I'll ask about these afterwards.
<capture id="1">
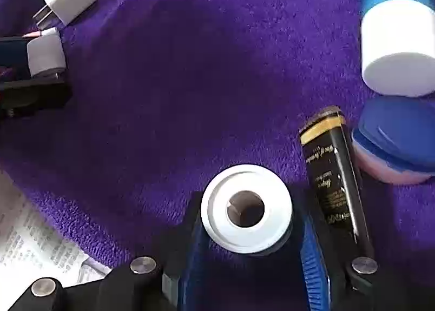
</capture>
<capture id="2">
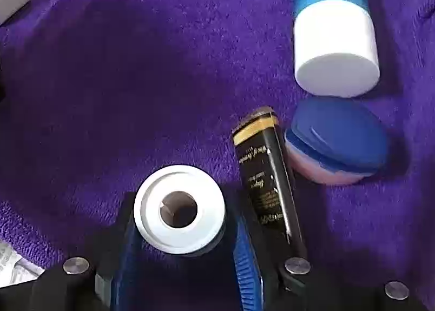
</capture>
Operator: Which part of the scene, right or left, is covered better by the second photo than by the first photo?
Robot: Right.
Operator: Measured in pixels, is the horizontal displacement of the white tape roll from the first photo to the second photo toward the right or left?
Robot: Left.
